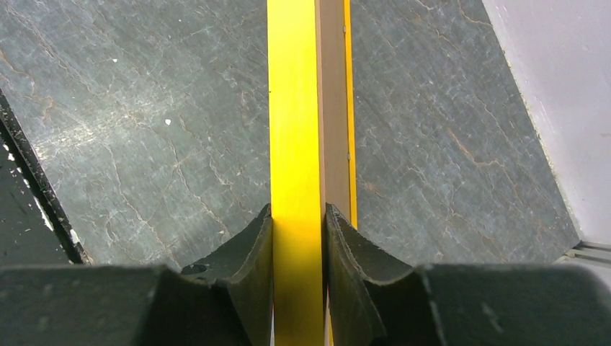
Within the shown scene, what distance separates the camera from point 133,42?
1.289 feet

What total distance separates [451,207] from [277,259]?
0.447 meters

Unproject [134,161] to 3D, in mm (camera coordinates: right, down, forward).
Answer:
(-211, -16, 386)

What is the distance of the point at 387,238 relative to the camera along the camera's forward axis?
0.465 metres

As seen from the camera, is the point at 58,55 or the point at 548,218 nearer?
the point at 58,55

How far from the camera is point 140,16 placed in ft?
1.300

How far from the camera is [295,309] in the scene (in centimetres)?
12.0

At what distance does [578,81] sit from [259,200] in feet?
1.708

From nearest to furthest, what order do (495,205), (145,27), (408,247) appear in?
(145,27) < (408,247) < (495,205)

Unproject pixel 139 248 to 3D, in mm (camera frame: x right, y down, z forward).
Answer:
(-203, 91, 382)

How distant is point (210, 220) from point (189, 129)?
0.122 metres

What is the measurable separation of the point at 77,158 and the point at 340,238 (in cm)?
39.4

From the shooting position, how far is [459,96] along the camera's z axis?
1.671 feet

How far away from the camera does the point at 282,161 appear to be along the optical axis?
4.81 inches

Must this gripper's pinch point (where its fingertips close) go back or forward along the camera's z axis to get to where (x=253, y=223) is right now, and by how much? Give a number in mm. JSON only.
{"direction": "back", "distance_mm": 35}

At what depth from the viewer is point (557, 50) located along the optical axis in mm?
485

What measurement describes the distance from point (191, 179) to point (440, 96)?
1.318 feet

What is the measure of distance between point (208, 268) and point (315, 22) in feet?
0.327

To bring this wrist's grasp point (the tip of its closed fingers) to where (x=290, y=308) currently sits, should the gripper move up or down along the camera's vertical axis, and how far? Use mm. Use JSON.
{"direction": "down", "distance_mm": 35}

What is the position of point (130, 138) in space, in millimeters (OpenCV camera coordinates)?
(-216, -44, 386)

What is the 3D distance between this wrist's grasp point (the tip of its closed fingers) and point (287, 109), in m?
0.051

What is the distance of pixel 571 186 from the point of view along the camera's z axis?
1.807 feet

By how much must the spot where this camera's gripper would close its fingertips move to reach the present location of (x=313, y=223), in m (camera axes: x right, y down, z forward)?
(0.005, 0.002, -0.029)

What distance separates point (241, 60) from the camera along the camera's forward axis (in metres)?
0.425

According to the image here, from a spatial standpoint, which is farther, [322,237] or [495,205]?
[495,205]

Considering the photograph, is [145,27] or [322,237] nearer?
[322,237]

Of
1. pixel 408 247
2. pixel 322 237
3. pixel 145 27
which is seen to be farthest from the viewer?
pixel 408 247
